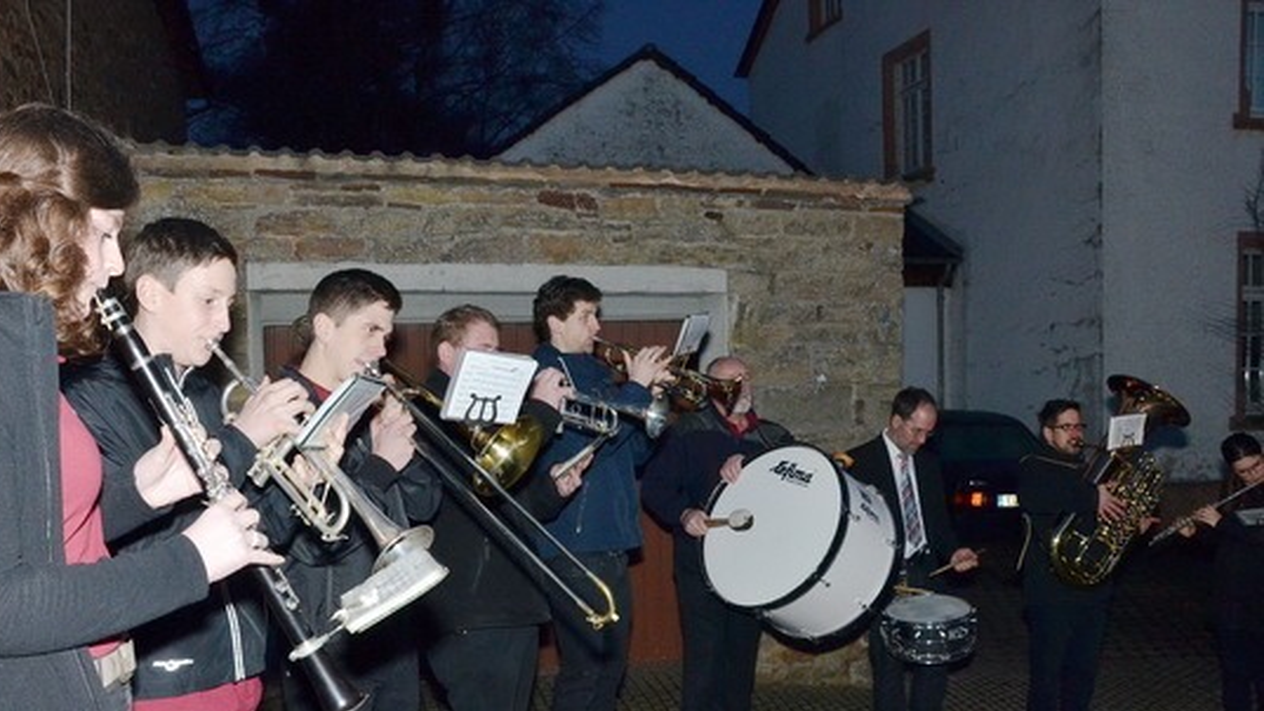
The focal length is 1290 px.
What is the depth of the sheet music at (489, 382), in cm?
432.8
